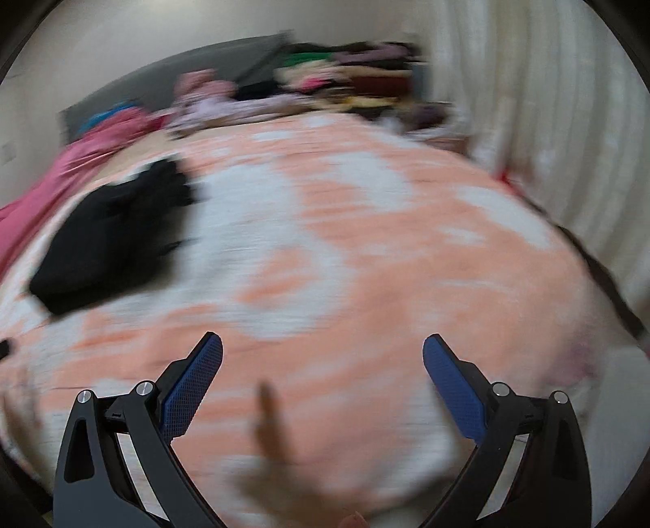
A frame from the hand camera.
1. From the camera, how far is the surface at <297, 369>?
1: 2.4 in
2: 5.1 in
2
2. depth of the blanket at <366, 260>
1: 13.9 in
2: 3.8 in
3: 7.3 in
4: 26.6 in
3
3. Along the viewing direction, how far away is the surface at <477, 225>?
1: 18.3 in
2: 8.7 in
2
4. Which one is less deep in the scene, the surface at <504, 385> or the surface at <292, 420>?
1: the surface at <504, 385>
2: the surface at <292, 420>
1
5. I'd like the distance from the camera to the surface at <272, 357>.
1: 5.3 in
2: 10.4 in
1
